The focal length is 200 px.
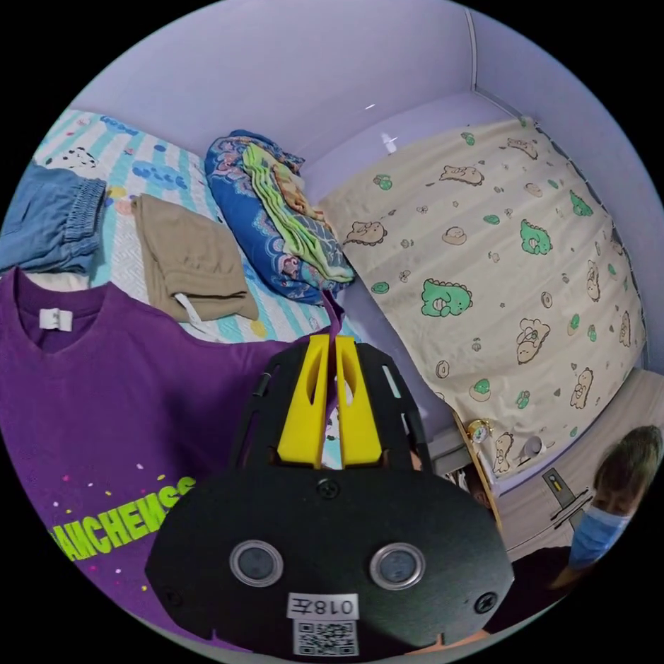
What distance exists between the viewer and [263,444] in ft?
0.205

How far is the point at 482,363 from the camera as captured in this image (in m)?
0.868

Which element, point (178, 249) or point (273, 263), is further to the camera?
point (273, 263)

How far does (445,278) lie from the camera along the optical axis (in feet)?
2.894

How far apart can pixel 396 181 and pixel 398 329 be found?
2.925ft

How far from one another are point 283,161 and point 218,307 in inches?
46.26

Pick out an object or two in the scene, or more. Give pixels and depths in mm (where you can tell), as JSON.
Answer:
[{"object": "curtain", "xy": [501, 272], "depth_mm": 790}, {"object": "blue floral quilt", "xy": [264, 216], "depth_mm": 673}, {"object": "short sleeve", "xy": [97, 392]}]

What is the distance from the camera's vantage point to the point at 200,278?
0.373 metres

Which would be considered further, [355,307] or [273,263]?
[355,307]

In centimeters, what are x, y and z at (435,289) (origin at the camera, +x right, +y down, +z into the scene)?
(51.6, -21.4, 90.4)

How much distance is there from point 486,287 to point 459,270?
0.174 m

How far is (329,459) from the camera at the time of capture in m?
0.476

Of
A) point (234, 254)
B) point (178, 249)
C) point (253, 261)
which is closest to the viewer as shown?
point (178, 249)

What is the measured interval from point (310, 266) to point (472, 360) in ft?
3.014

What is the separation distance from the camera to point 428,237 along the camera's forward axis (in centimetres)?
90.1

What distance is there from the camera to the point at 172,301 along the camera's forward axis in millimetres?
308

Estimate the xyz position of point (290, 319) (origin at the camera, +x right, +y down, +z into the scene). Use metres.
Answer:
(-0.158, -0.046, 0.741)

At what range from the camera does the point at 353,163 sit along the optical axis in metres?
1.066
